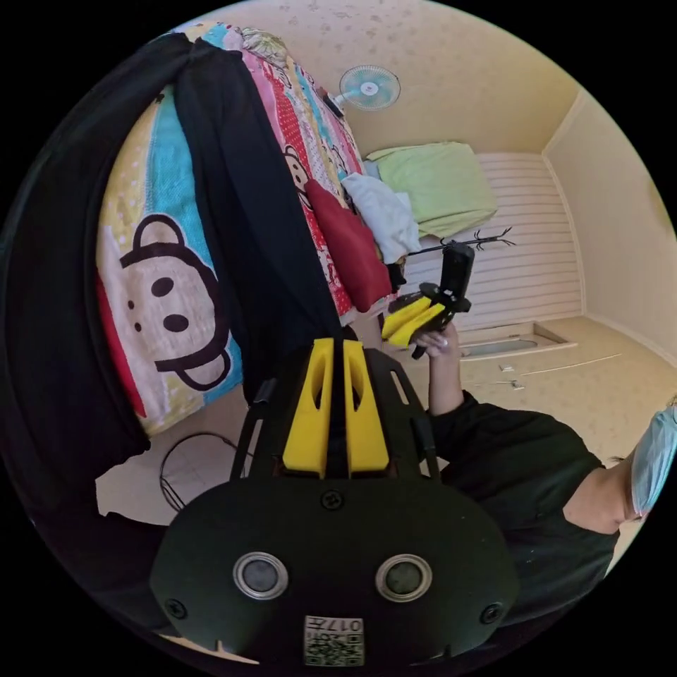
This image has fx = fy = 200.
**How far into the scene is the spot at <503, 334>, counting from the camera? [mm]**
Maybe 1860 millimeters.

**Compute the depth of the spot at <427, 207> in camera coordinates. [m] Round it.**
Estimated at 1.47 meters.

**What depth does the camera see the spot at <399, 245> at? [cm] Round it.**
Roughly 67 centimeters.

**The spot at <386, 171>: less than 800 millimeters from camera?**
No.

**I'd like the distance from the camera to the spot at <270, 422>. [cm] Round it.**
Depth: 7 centimeters.

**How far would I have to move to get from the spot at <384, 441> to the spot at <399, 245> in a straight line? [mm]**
Looks like 758 millimeters.

